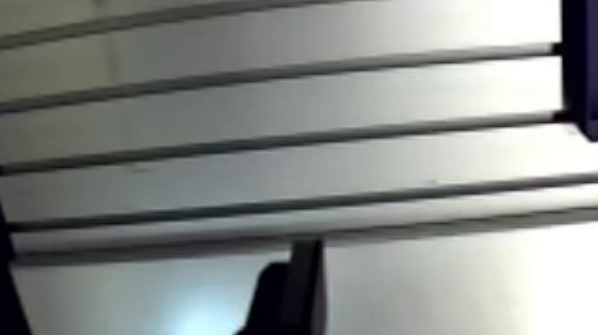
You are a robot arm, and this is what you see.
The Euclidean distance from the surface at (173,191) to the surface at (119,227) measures 5.7 cm.
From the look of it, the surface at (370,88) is 49.9 cm from the camera.
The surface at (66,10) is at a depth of 49.8 cm.
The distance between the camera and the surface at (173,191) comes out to 53.9 cm.
